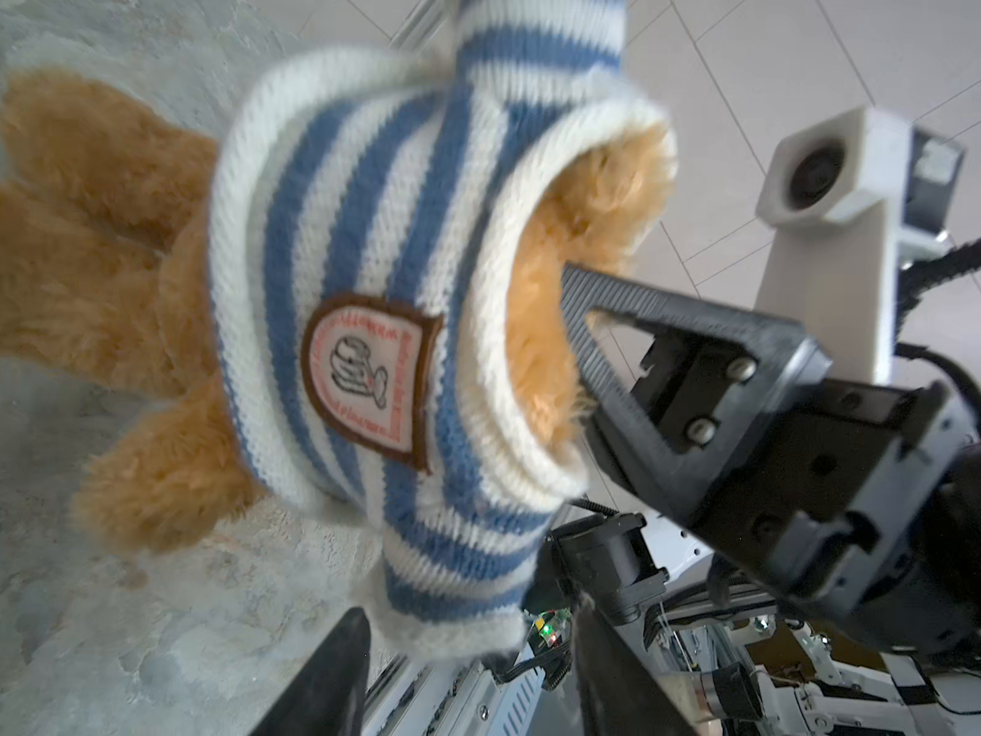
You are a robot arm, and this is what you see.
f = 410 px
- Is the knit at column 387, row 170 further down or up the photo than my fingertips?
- up
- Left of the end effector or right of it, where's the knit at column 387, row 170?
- left
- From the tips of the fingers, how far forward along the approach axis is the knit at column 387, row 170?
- 27 mm
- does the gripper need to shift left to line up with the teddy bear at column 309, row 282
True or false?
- true
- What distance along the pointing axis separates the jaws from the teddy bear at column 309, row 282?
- 22 mm
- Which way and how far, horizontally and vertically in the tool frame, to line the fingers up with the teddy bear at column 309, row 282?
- 31 mm left, 69 mm up
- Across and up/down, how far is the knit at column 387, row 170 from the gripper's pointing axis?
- 15 mm left, 88 mm up
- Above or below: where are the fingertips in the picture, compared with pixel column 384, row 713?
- above
